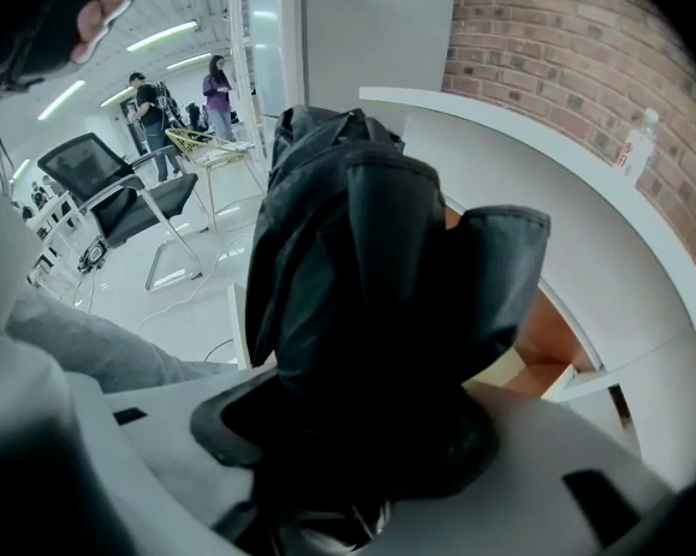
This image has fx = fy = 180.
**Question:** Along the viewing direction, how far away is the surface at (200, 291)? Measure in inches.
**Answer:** 30.3 in

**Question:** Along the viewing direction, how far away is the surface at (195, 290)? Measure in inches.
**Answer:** 30.3 in

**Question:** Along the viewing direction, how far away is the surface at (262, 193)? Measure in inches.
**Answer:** 52.7 in

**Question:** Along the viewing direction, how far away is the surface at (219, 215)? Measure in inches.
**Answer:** 45.3 in

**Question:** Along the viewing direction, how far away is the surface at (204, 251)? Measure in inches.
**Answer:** 36.4 in

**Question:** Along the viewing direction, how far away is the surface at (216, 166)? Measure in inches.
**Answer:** 30.7 in

